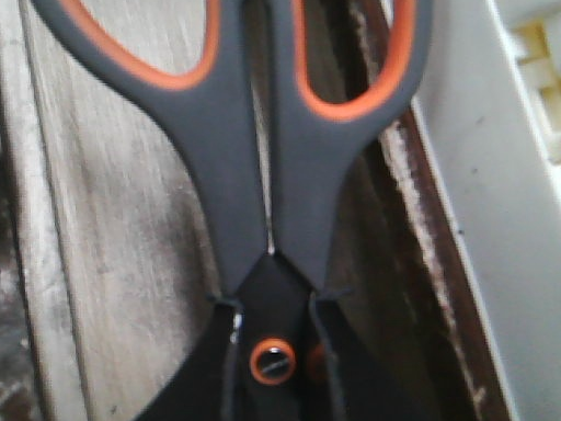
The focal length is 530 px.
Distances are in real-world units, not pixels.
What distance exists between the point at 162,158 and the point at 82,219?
38 mm

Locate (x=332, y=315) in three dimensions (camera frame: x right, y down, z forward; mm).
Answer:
(10, 20, 105)

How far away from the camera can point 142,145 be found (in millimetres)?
199

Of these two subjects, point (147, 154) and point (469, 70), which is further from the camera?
point (147, 154)

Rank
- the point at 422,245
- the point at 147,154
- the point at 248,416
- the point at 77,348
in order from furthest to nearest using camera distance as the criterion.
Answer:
the point at 147,154 → the point at 77,348 → the point at 422,245 → the point at 248,416

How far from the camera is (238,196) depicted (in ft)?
0.360

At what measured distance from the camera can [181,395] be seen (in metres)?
0.079

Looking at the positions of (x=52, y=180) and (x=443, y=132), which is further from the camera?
(x=52, y=180)

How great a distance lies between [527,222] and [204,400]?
0.073m

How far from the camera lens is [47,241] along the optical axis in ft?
0.452

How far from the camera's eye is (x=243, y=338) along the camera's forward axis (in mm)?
109

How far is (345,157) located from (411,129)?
0.086 ft

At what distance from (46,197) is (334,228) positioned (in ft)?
0.250

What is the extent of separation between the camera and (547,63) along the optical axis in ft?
0.352

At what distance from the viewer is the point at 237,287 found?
0.377 ft

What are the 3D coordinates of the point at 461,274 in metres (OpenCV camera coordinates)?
(0.042, 0.015, 0.125)

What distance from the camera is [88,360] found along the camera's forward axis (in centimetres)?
17.1

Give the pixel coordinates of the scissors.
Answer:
(263, 160)
